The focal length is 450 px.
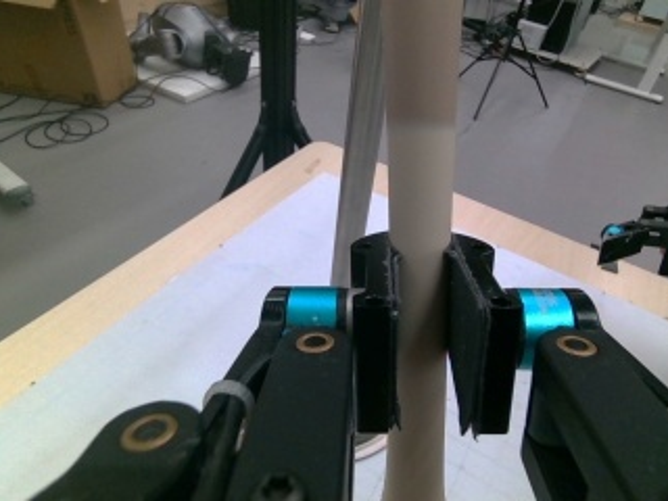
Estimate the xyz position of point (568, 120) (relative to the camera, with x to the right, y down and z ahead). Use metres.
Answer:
(1.335, -0.743, 2.457)

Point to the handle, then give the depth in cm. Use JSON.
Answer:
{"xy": [418, 157], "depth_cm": 8.5}

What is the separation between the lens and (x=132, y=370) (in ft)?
1.25

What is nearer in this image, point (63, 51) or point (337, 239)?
point (337, 239)

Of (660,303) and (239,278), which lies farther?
(660,303)

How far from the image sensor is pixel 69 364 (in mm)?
381

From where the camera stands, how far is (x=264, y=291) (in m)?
0.46

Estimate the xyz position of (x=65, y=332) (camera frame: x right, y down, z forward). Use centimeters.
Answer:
(-23.4, 7.2, 41.8)

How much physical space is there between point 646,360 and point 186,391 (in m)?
0.43

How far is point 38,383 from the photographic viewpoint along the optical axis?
14.47 inches

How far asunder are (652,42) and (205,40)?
11.575 feet

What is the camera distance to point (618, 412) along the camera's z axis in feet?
0.17

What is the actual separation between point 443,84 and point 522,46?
3.55 metres

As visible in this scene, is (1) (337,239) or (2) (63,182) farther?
(2) (63,182)

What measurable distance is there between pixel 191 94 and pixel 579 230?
177.7 cm

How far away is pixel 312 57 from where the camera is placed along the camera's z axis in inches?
107.52

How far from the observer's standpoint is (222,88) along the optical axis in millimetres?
2249

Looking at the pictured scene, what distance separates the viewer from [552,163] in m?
2.05
